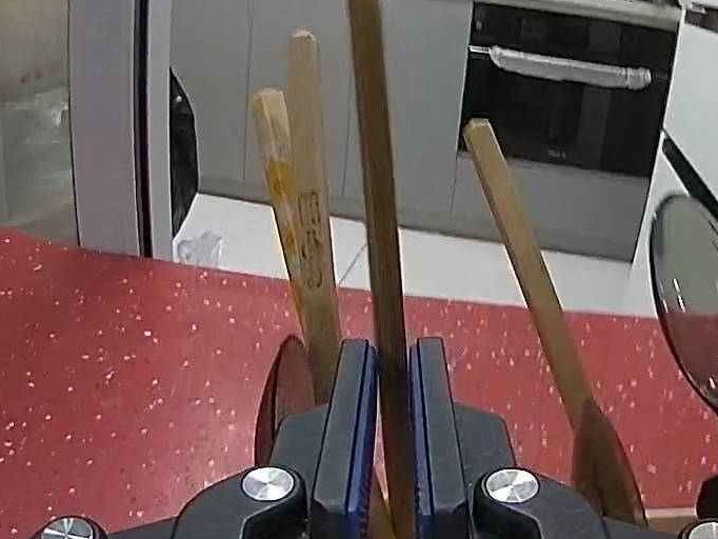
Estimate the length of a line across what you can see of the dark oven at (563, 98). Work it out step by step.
True size ≈ 43.1 cm
Opposite edges: (554, 164), (575, 16)
Size in pixels = √((575 − 554)² + (164 − 16)²) = 149 px
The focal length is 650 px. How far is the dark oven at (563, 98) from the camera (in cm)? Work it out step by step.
Depth = focal length × true size ÷ size in pixels = 650 × 43.1 ÷ 149 = 188.0 cm
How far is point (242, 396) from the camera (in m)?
0.366
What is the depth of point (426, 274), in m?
1.757
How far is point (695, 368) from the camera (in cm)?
12.5
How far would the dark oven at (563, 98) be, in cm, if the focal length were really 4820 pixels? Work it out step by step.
Depth = focal length × true size ÷ size in pixels = 4820 × 43.1 ÷ 149 = 1394.2 cm
